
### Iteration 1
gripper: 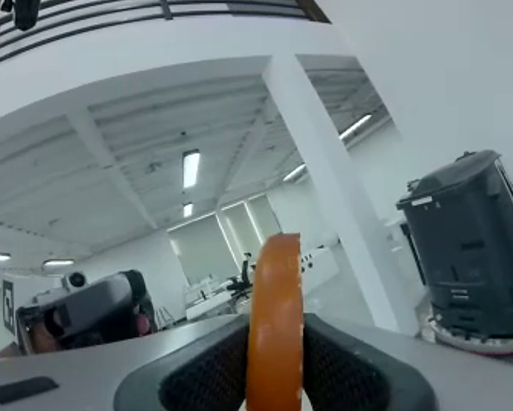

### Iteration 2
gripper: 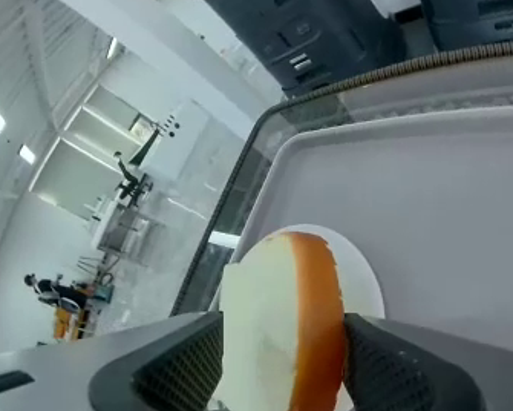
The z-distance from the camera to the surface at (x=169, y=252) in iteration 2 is 3.07m.
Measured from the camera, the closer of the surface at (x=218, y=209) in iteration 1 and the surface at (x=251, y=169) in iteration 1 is the surface at (x=251, y=169) in iteration 1.
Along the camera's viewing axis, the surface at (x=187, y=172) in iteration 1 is 2.97m out.
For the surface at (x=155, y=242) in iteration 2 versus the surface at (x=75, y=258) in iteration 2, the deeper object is the surface at (x=75, y=258) in iteration 2.
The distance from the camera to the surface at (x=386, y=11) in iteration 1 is 1.42m.
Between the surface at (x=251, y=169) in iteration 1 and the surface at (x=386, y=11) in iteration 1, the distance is 3.91m.
